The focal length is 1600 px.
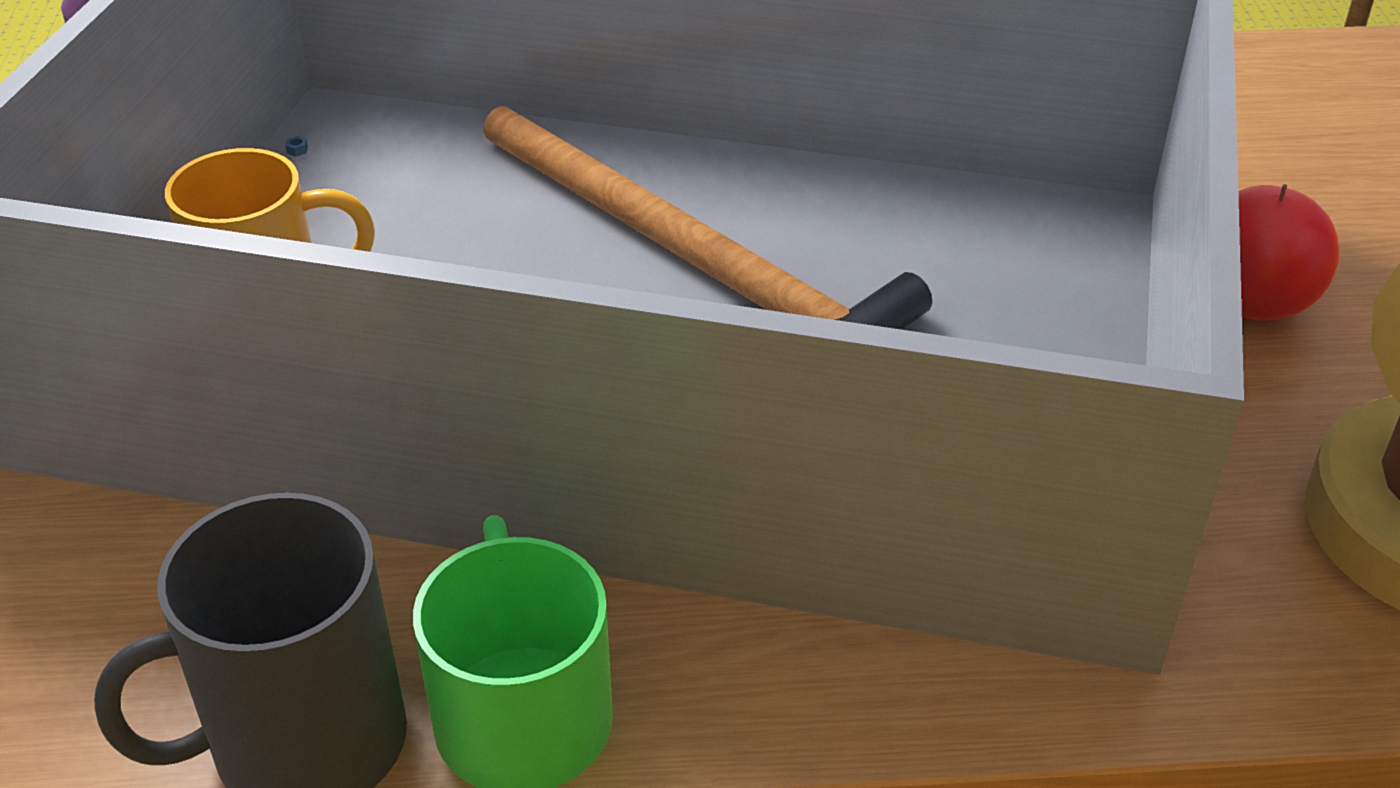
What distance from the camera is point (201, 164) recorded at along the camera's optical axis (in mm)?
901

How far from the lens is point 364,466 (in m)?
0.768

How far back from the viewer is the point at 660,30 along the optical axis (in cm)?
102.0

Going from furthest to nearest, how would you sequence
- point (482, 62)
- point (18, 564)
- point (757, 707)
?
point (482, 62), point (18, 564), point (757, 707)

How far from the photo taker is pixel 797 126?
1.044 meters

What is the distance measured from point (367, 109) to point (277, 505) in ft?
1.610

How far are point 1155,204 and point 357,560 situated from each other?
0.564m

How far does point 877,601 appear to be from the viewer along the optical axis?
2.449 feet

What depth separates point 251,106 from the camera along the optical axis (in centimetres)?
103.4

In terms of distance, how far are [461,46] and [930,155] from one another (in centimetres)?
31.9

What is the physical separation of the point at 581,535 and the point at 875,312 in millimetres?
227

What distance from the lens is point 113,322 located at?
74.2 centimetres

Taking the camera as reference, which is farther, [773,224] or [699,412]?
[773,224]

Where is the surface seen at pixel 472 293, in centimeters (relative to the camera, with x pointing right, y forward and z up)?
(-9.7, 67.8, 4.3)

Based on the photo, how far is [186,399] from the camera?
766mm

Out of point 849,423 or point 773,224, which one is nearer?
point 849,423

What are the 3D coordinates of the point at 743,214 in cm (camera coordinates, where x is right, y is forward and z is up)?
(2.7, 100.1, 11.2)
